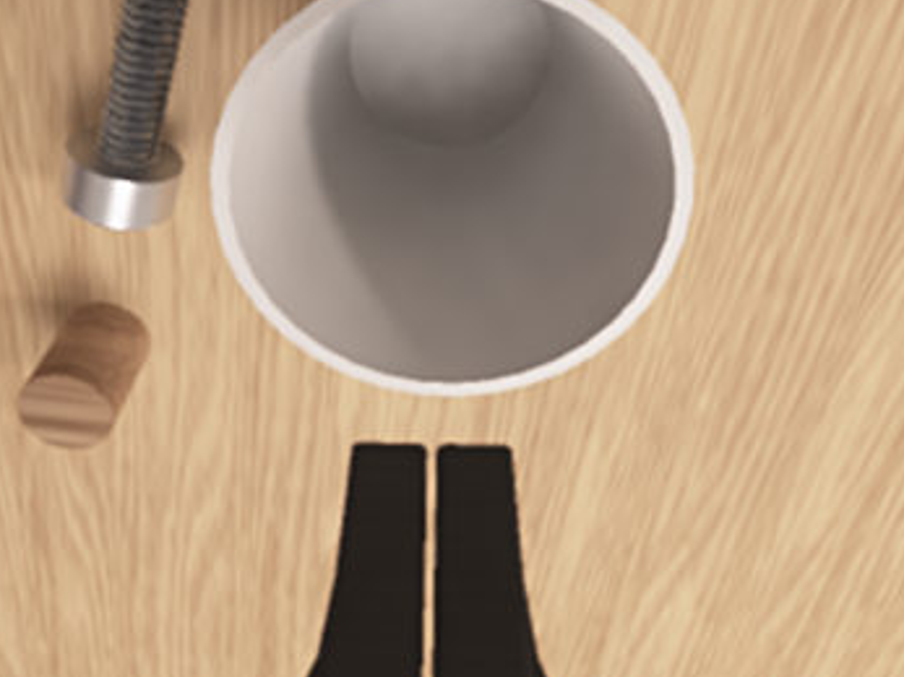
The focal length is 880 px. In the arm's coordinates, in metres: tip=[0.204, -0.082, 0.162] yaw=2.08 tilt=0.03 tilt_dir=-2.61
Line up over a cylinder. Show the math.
Cylinder: at (84, 376)
Spot straight below the gripper: (439, 80)
Error right in the picture: about -0.098 m
Error up in the picture: about -0.079 m
Picture right, in the arm's axes = (cos(yaw), sin(yaw)) = (cos(2.08), sin(2.08)) = (-0.487, 0.873)
Picture up, in the arm's axes = (-sin(yaw), cos(yaw)) = (-0.873, -0.487)
Move = error right * picture right + error up * picture up = -0.098 * (-0.487, 0.873) + (-0.079) * (-0.873, -0.487) = (0.117, -0.047) m
Goal = tip + move = (0.204, -0.082) + (0.117, -0.047) = (0.321, -0.129) m
Distance to move = sqrt(0.117^2 + (-0.047)^2) = 0.126 m
Lined up already (within 0.02 m)? 0.126 >= 0.02, so no
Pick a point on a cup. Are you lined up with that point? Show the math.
Cup: at (452, 173)
Spot straight below the gripper: (439, 80)
Error right in the picture: about 0.004 m
Error up in the picture: about -0.022 m
Picture right, in the arm's axes = (cos(yaw), sin(yaw)) = (cos(2.08), sin(2.08)) = (-0.487, 0.873)
Picture up, in the arm's axes = (-sin(yaw), cos(yaw)) = (-0.873, -0.487)
Move = error right * picture right + error up * picture up = 0.004 * (-0.487, 0.873) + (-0.022) * (-0.873, -0.487) = (0.017, 0.014) m
Goal = tip + move = (0.204, -0.082) + (0.017, 0.014) = (0.221, -0.068) m
Distance to move = sqrt(0.017^2 + 0.014^2) = 0.022 m
Lined up (within 0.02 m)? 0.022 >= 0.02, so no
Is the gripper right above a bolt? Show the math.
Bolt: at (147, 48)
Spot straight below the gripper: (439, 80)
Error right in the picture: about -0.072 m
Error up in the picture: about 0.012 m
Picture right, in the arm's axes = (cos(yaw), sin(yaw)) = (cos(2.08), sin(2.08)) = (-0.487, 0.873)
Picture up, in the arm's axes = (-sin(yaw), cos(yaw)) = (-0.873, -0.487)
Move = error right * picture right + error up * picture up = -0.072 * (-0.487, 0.873) + 0.012 * (-0.873, -0.487) = (0.025, -0.069) m
Goal = tip + move = (0.204, -0.082) + (0.025, -0.069) = (0.229, -0.151) m
Distance to move = sqrt(0.025^2 + (-0.069)^2) = 0.073 m
Lined up (within 0.02 m)? 0.073 >= 0.02, so no
